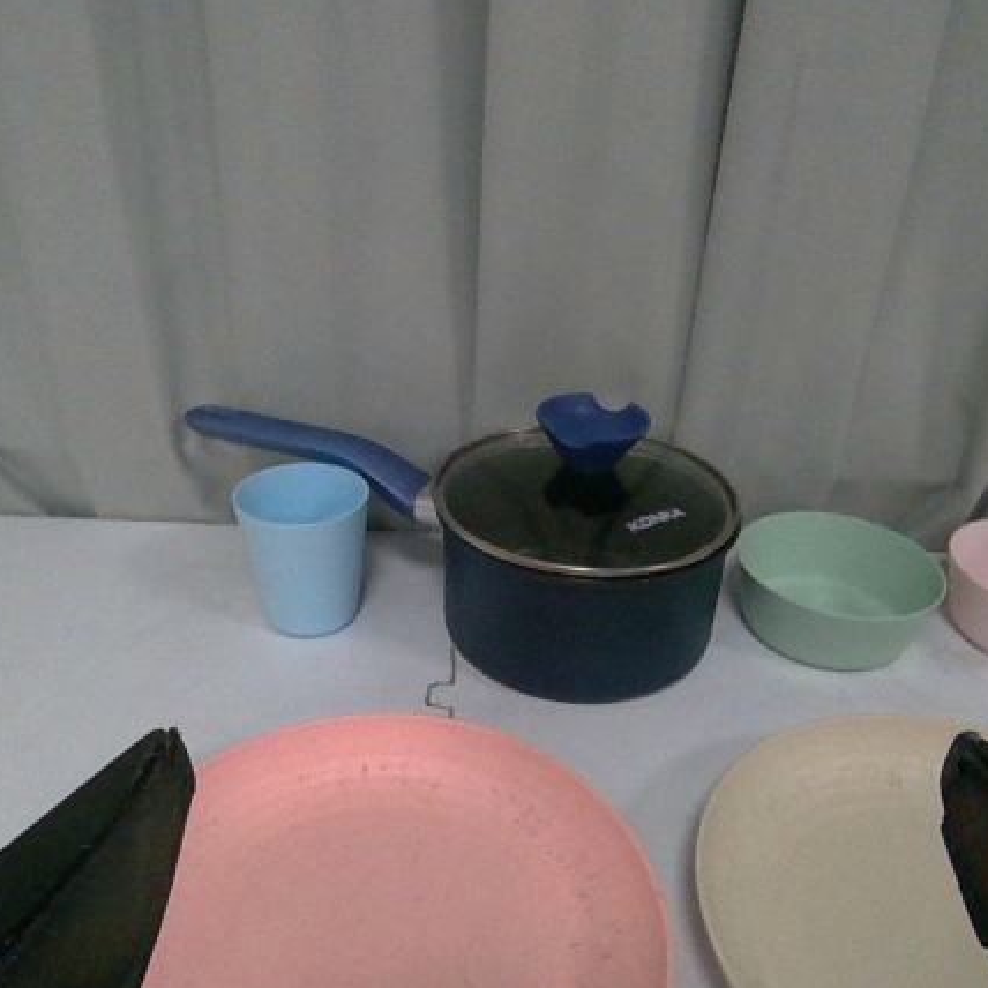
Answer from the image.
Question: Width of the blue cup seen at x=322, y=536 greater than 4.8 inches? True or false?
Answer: False

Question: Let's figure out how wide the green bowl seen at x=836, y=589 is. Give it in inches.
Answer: Approximately 4.6 inches.

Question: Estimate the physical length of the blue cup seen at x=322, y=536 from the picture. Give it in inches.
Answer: Best guess, 4.1 inches.

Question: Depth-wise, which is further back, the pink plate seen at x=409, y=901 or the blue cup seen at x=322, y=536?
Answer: Farther: the blue cup

